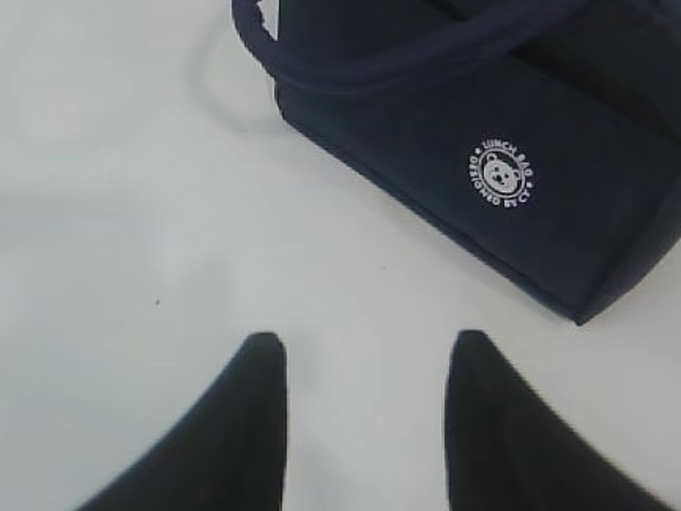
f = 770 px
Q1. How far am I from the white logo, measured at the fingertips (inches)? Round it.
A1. approximately 11 inches

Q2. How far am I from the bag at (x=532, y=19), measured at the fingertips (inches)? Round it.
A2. approximately 9 inches

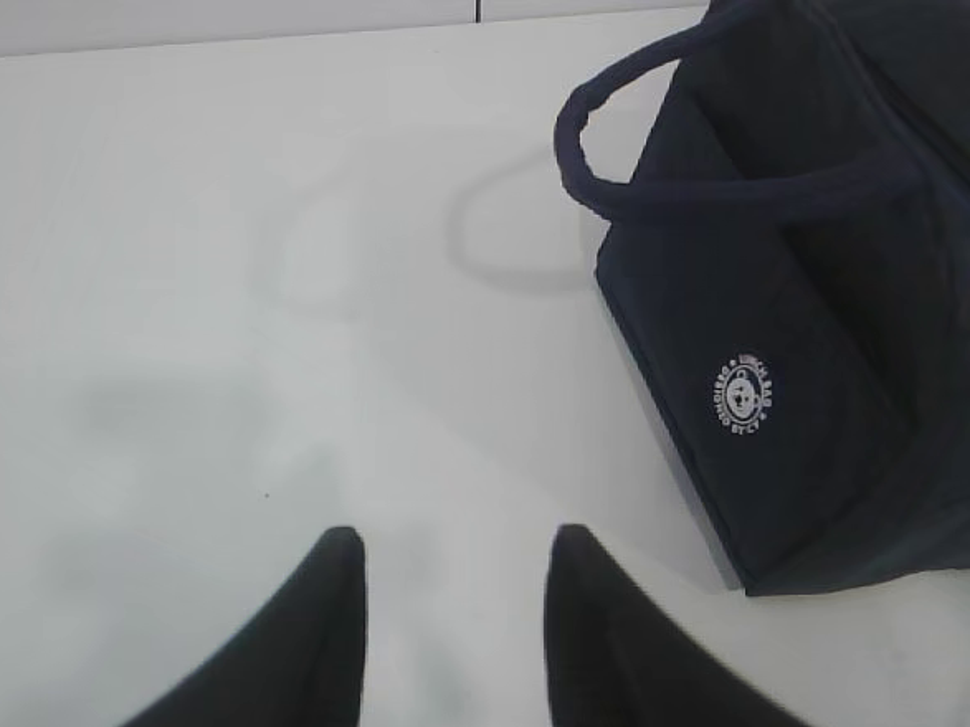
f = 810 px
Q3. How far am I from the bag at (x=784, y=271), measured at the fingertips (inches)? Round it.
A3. approximately 9 inches

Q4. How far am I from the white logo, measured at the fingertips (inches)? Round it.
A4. approximately 10 inches

